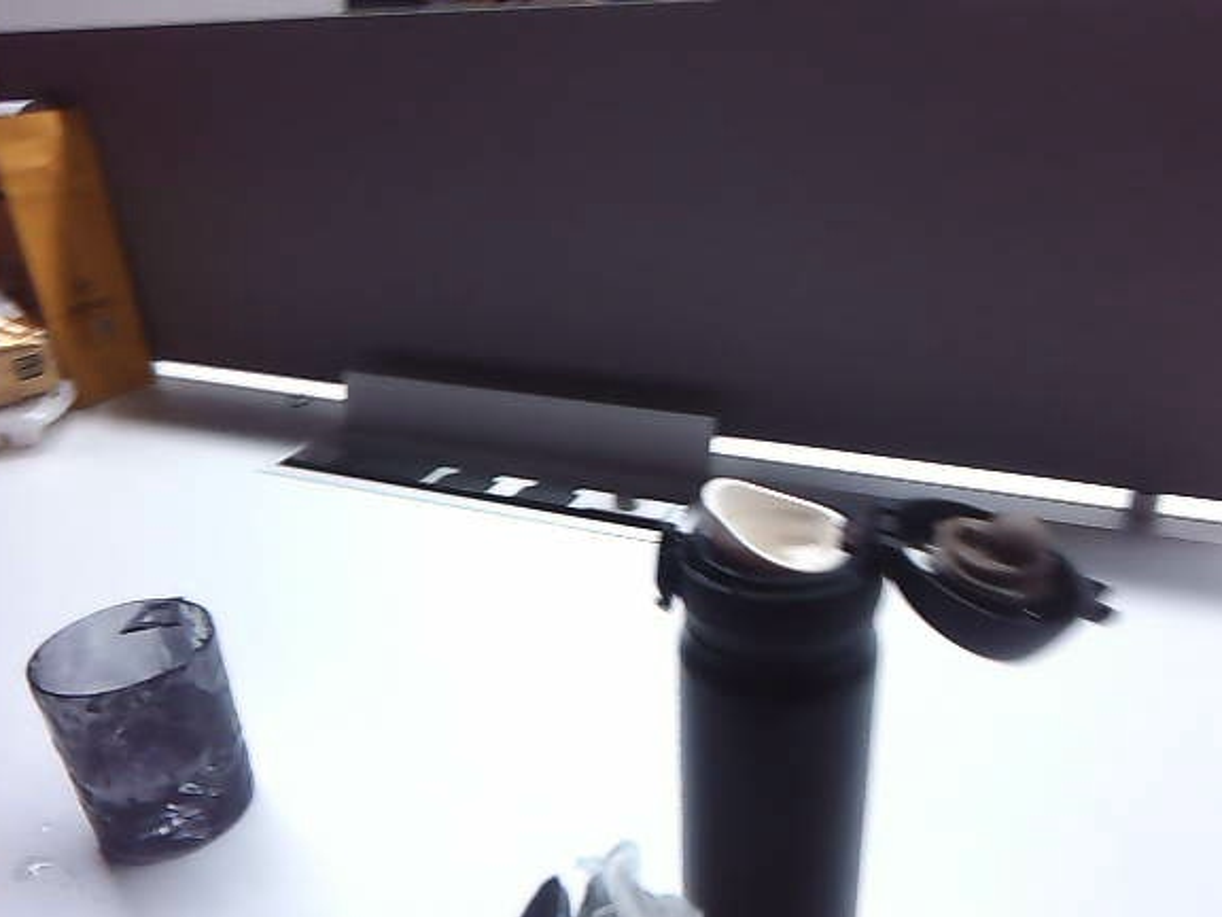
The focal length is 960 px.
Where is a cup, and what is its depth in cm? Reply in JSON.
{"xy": [141, 727], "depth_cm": 41.5}
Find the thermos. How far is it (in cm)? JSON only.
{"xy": [777, 765], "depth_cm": 28.1}
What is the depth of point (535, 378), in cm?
83.5
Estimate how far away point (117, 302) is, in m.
0.97
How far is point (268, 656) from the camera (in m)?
0.58
